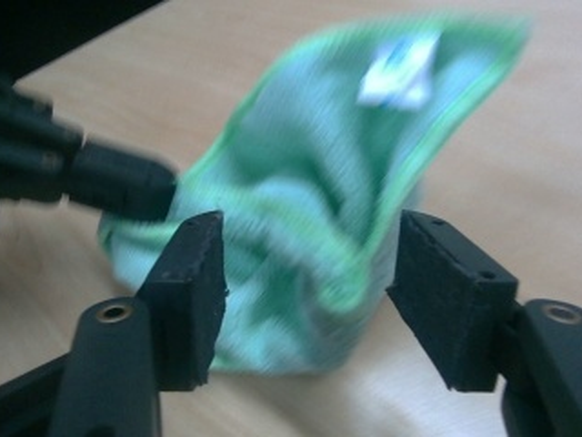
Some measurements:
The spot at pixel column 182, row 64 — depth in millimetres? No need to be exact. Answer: 368 millimeters from the camera.
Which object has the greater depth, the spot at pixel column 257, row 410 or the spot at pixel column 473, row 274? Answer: The spot at pixel column 257, row 410.
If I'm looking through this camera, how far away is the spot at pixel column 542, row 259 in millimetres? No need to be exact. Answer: Somewhere near 168 millimeters.
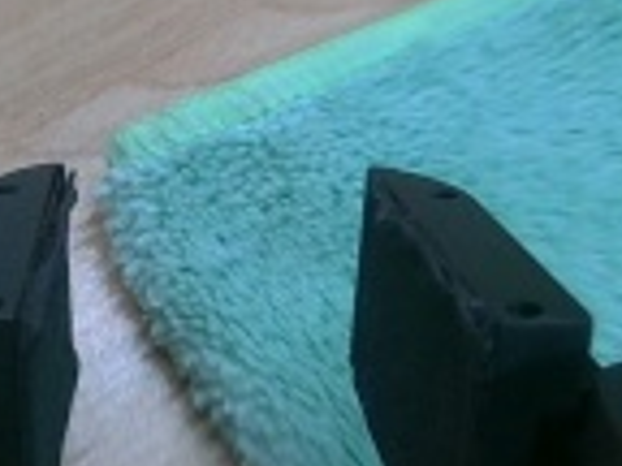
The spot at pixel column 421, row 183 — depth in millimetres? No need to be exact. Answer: 101 millimeters from the camera.
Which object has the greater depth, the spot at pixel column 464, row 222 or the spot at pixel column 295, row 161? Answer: The spot at pixel column 295, row 161.
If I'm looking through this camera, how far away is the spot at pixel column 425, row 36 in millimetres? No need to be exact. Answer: Somewhere near 164 millimeters.
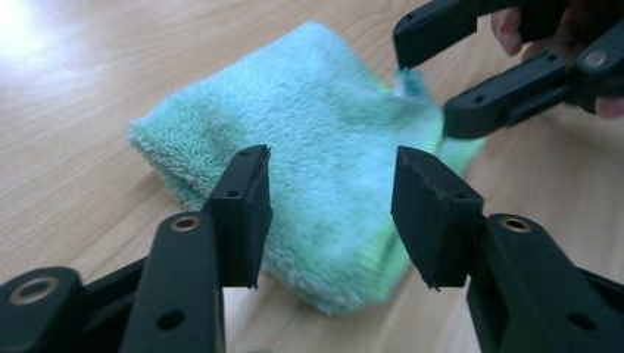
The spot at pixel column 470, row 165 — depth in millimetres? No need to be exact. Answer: 191 millimeters from the camera.
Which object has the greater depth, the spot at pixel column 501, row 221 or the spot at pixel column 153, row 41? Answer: The spot at pixel column 153, row 41.
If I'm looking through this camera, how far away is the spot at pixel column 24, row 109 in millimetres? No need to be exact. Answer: Somewhere near 167 millimeters.
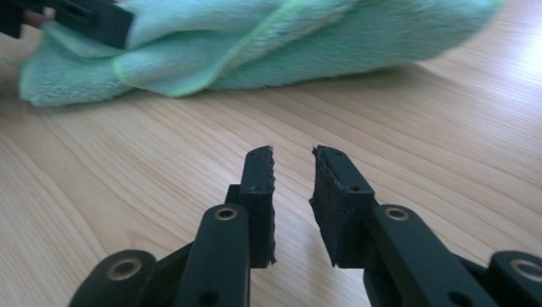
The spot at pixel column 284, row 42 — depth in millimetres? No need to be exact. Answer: 169 millimeters from the camera.
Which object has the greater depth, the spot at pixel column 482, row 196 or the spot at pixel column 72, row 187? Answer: The spot at pixel column 72, row 187.
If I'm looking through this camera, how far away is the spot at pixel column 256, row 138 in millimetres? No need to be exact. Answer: Somewhere near 166 millimeters.
